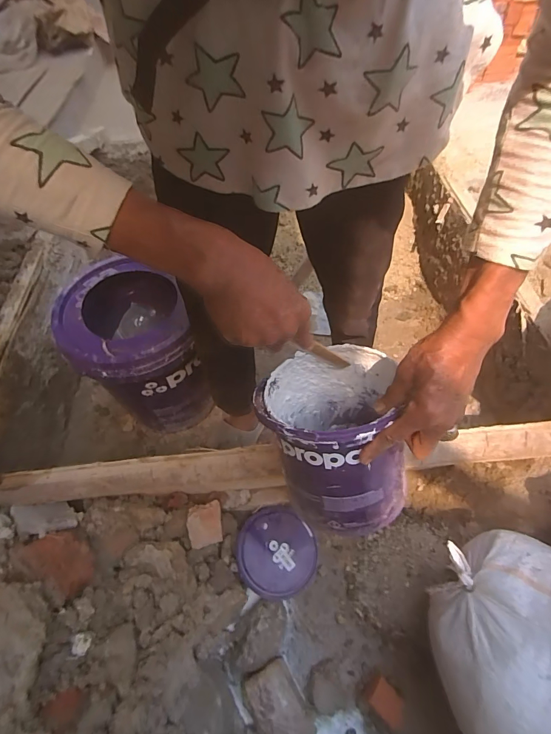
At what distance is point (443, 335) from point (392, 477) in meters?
0.208

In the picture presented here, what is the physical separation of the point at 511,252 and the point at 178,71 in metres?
0.336

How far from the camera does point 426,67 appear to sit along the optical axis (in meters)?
0.328

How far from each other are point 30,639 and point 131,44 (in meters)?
0.703

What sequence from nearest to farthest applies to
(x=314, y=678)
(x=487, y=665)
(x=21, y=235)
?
(x=487, y=665) → (x=314, y=678) → (x=21, y=235)

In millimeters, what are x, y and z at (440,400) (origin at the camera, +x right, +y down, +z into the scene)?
(154, 31, 333)

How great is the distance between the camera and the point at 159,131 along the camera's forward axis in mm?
384

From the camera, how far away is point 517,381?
0.789 meters

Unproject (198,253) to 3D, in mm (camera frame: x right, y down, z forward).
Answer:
(-62, -92, 289)

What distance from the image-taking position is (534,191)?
10.86 inches

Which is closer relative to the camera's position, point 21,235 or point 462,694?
point 462,694

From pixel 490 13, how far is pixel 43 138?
1.363 feet

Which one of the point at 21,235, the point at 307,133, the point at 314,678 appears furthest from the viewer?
the point at 21,235

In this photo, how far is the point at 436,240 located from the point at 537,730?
42.27 inches

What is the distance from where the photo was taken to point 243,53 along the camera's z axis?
0.301 meters

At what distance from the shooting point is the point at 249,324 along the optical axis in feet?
1.060

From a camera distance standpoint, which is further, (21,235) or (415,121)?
(21,235)

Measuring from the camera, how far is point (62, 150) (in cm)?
25.6

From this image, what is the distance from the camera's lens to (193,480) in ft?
2.033

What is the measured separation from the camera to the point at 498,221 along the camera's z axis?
0.298 metres

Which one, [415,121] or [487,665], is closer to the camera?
[415,121]

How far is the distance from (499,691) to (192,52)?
2.555ft

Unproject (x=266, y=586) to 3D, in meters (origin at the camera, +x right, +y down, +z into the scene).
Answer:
(-0.018, 0.446, 0.728)
